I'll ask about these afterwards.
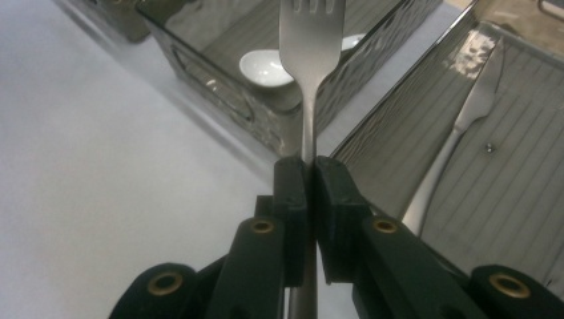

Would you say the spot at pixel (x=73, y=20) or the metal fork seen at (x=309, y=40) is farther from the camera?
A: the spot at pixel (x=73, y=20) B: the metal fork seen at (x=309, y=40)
A
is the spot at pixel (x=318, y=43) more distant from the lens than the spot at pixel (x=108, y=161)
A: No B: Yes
A
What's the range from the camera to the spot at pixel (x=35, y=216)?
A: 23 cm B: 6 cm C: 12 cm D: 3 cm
A
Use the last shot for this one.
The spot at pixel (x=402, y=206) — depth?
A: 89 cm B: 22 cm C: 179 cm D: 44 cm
B
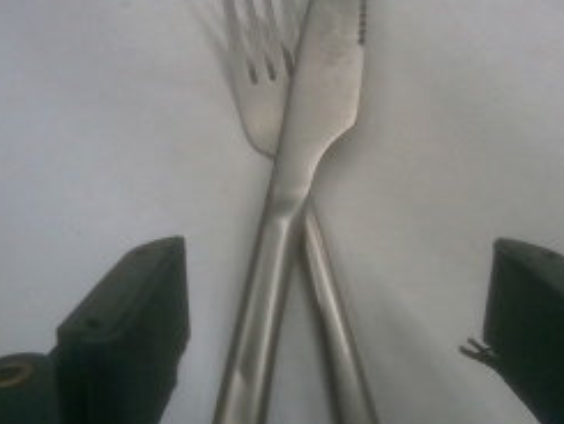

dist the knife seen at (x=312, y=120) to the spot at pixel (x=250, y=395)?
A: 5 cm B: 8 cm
B
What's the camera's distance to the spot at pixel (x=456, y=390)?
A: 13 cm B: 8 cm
A
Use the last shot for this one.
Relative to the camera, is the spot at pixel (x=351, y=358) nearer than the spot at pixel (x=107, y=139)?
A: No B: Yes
B
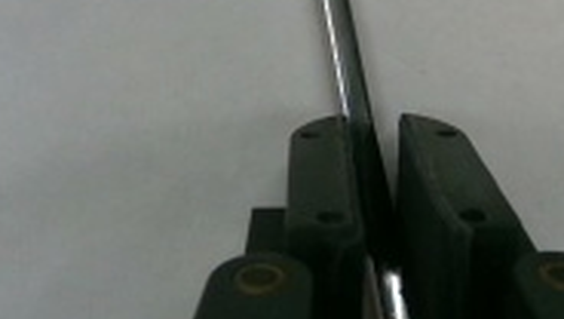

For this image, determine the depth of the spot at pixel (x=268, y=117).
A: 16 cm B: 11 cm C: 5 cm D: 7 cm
B
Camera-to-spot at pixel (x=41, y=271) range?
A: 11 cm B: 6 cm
A
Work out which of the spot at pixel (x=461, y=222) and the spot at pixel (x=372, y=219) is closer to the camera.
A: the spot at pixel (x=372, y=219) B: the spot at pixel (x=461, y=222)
B
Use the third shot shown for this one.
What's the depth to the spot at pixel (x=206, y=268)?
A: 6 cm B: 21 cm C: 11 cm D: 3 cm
C
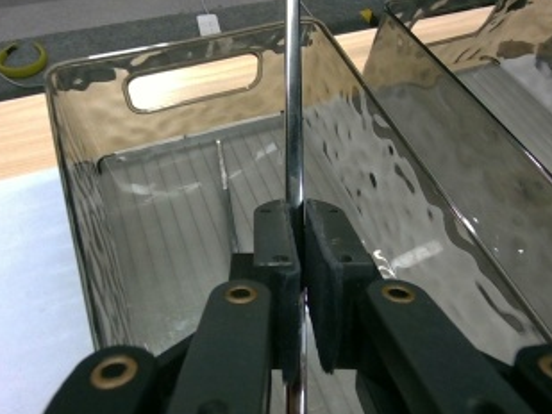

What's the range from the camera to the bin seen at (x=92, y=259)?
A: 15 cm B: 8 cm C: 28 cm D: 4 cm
A
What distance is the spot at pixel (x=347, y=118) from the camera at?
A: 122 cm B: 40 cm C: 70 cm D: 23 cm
D
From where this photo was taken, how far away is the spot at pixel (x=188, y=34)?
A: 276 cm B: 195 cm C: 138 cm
C
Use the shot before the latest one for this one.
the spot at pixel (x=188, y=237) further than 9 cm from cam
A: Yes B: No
A
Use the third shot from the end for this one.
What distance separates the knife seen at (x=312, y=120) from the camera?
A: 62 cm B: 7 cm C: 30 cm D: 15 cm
D
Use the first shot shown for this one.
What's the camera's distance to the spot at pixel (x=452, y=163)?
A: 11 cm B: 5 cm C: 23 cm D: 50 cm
C
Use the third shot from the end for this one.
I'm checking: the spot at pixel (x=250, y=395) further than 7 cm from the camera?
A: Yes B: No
A
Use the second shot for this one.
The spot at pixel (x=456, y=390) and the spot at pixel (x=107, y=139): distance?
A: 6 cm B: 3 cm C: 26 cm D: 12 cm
D
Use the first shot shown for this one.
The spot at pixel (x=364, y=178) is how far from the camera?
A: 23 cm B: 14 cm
A
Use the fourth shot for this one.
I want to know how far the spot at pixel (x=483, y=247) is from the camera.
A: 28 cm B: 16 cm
B
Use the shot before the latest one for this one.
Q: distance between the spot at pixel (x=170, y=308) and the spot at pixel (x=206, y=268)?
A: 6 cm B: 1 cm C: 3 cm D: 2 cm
B
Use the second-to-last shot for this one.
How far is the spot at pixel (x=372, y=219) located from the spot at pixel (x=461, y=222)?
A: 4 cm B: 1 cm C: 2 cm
C
